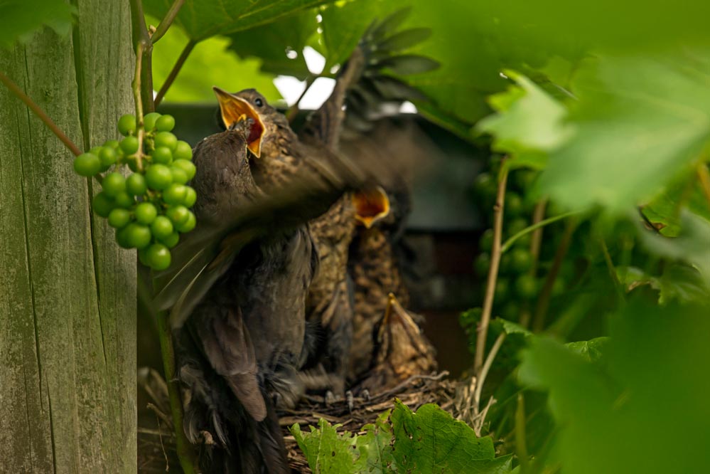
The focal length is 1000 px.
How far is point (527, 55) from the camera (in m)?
0.531
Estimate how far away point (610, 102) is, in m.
0.316
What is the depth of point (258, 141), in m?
0.539
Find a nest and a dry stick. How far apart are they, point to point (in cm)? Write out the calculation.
Nest: pixel (303, 416), depth: about 55.1 cm
Dry stick: pixel (490, 273), depth: about 56.9 cm
Offset across the image: about 13.1 cm
Depth offset = 56.9 - 55.1 = 1.8 cm
Distance = sqrt(offset across the image^2 + depth offset^2) = sqrt(13.1^2 + 1.8^2) = 13.2 cm
